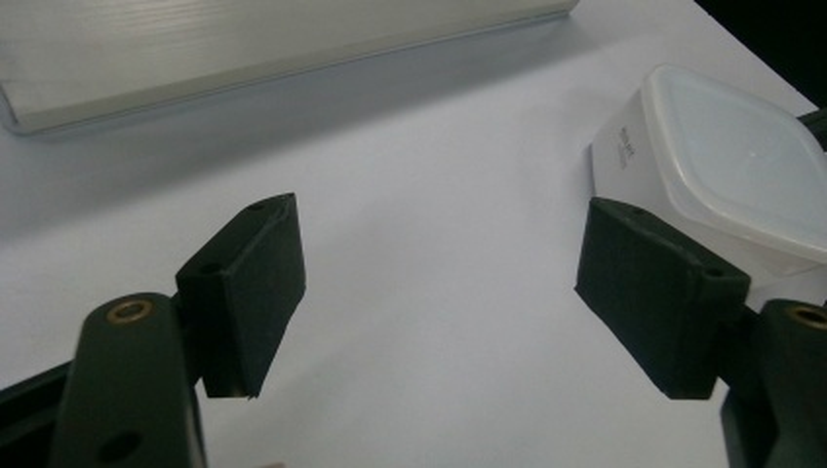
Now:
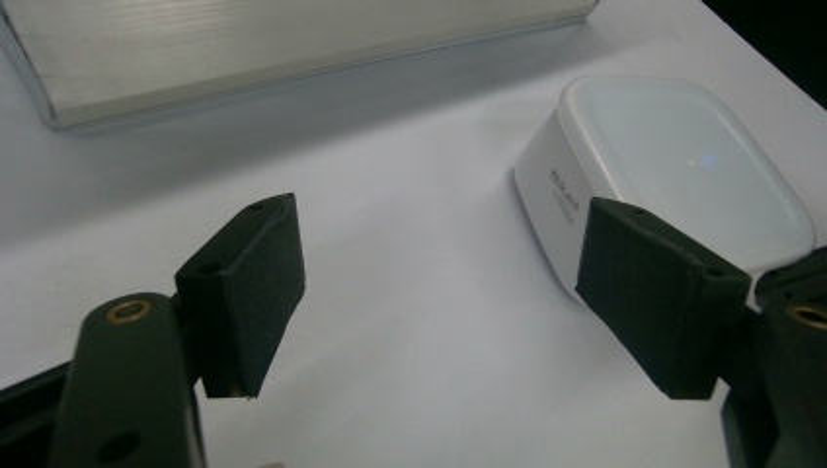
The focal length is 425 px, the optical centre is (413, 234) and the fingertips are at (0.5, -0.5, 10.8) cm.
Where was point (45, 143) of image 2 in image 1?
[10, 149]
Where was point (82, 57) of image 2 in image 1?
[46, 61]
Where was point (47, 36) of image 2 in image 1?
[10, 40]
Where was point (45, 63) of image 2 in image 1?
[6, 68]
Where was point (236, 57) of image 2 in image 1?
[212, 57]
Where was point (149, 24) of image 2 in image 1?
[117, 26]
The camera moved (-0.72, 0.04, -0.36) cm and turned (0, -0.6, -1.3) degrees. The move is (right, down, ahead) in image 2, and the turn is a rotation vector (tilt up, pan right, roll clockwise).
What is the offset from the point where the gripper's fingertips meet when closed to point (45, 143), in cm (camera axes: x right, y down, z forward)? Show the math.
Match in image 1: (10, 149)
Lens distortion: small
Without the rotation = (10, 149) rotated by (0, 0.6, 1.3) degrees = (20, 141)
Disparity in x = 20 - 45 = -25 px
Pixels from centre = 20 - 413 = -393 px
Depth = (focal length × move right - pixels from centre × move ahead) / disparity = (425 × (-0.72) - (-393) × (-0.36)) / (-25) = (-306 - 141.48) / (-25) = -447.48 / (-25) = 17.9 cm
Right of the camera ≈ -15.7 cm
Down from the camera ≈ -3.9 cm
From the fingertips = (right, down, depth) - fingertips = (-15.7, -3.9, 17.9) - (0.5, -0.5, 10.8) = (-16.2, -3.4, 7.1) cm
Is that point where the fingertips would close? no
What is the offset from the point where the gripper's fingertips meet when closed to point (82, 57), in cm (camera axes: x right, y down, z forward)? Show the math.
Match in image 1: (46, 61)
Lens distortion: small
Without the rotation = (46, 61) rotated by (0, 0.6, 1.3) degrees = (58, 54)
Disparity in x = 58 - 82 = -24 px
Pixels from centre = 58 - 413 = -355 px
Depth = (focal length × move right - pixels from centre × move ahead) / disparity = (425 × (-0.72) - (-355) × (-0.36)) / (-24) = (-306 - 127.8) / (-24) = -433.8 / (-24) = 18.1 cm
Right of the camera ≈ -14.3 cm
Down from the camera ≈ -7.6 cm
From the fingertips = (right, down, depth) - fingertips = (-14.3, -7.6, 18.1) - (0.5, -0.5, 10.8) = (-14.8, -7.1, 7.3) cm
Is that point where the fingertips would close? no
